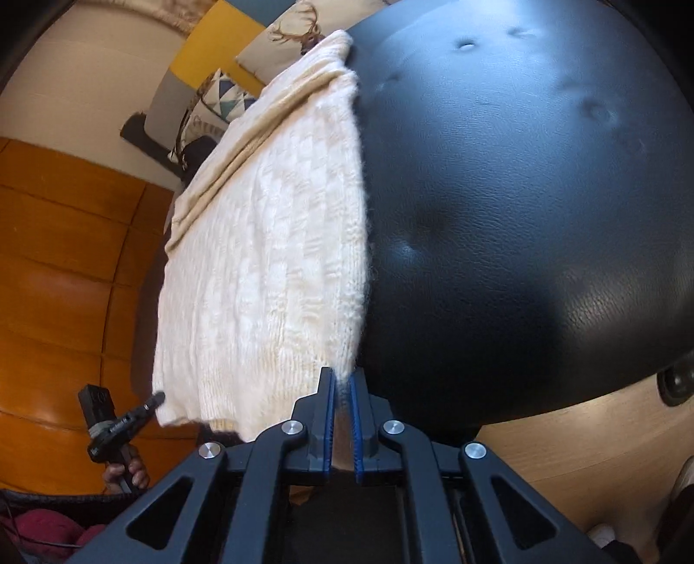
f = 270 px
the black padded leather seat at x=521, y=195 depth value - 8.9 centimeters
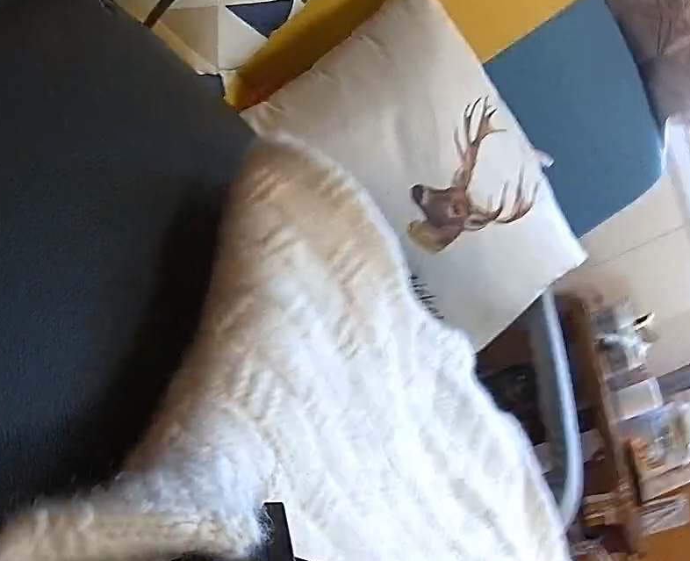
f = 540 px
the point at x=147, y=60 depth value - 21.8 centimeters
